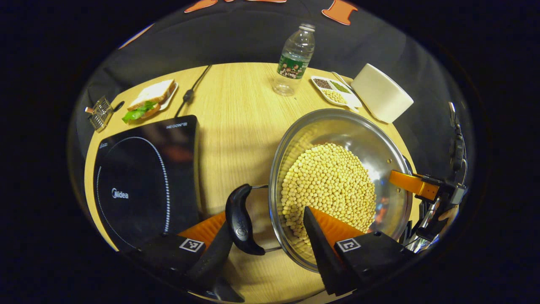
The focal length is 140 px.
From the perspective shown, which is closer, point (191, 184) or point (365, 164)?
point (191, 184)

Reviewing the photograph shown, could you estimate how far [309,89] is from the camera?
0.305 meters

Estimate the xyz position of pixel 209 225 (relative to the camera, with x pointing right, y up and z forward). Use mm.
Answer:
(-54, -72, 94)

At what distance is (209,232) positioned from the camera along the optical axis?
82 mm

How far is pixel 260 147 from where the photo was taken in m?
0.205

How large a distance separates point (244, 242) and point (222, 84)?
1.049 feet

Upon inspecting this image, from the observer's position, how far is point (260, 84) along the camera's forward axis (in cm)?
27.6

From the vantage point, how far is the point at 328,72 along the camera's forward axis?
40.1 cm

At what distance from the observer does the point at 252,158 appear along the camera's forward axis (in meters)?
0.195

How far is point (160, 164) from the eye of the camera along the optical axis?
0.424ft

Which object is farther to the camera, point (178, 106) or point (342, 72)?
point (342, 72)

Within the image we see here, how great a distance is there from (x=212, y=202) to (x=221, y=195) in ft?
0.053

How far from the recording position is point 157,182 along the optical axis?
119 millimetres

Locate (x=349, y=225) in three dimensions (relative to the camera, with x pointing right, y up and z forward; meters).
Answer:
(0.070, -0.073, 0.089)

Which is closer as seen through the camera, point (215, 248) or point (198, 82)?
point (215, 248)

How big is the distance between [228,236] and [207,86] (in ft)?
1.019

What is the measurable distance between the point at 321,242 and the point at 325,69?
2.046 feet

